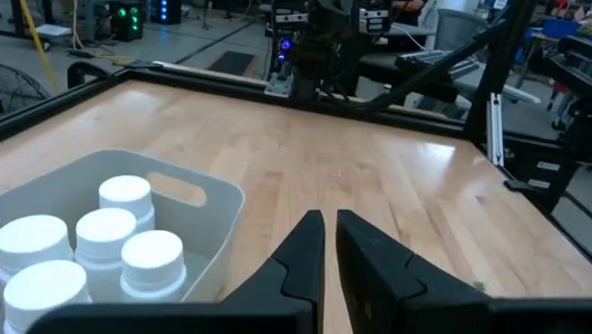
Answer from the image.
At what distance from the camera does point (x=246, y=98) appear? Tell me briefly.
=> Roughly 0.742 metres.
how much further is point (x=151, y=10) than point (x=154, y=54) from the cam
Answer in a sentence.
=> It's 0.965 metres deeper.
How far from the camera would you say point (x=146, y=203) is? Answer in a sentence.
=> It's roughly 0.269 metres from the lens.
